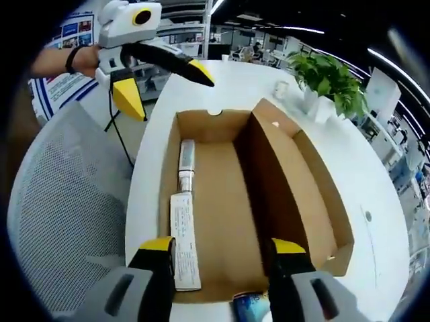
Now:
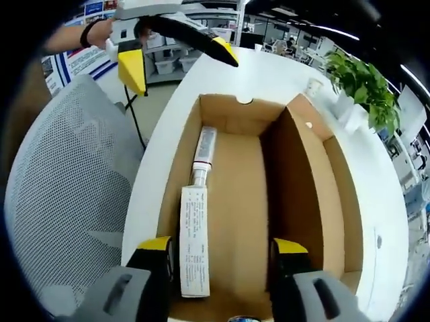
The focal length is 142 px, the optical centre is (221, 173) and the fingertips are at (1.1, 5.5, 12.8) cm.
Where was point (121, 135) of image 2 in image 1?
[111, 156]
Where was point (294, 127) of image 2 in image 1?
[260, 129]
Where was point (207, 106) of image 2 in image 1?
[184, 122]
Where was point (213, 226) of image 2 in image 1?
[201, 225]
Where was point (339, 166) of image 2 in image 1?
[311, 157]
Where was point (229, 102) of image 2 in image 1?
[202, 116]
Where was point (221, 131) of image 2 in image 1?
[198, 141]
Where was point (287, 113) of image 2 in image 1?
[253, 117]
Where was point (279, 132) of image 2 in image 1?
[250, 135]
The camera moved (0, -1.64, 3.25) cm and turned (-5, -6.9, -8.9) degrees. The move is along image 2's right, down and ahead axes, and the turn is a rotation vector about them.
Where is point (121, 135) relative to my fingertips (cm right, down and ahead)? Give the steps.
Same point in image 1: (111, 156)
Lens distortion: too large to triangulate
Estimated depth ≈ 20.8 cm
Right of the camera ≈ -18.7 cm
Down from the camera ≈ -7.1 cm
From the fingertips = (right, down, depth) − fingertips = (-18.7, -7.1, 20.8) − (1.1, 5.5, 12.8) = (-19.8, -12.6, 8.0) cm
Between the fingers? no
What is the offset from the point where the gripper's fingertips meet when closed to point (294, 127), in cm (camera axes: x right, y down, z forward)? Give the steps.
Same point in image 1: (260, 129)
Lens distortion: too large to triangulate
Estimated depth ≈ 18.6 cm
Right of the camera ≈ 11.0 cm
Down from the camera ≈ -7.0 cm
From the fingertips = (right, down, depth) − fingertips = (11.0, -7.0, 18.6) − (1.1, 5.5, 12.8) = (9.9, -12.5, 5.8) cm
Between the fingers? no
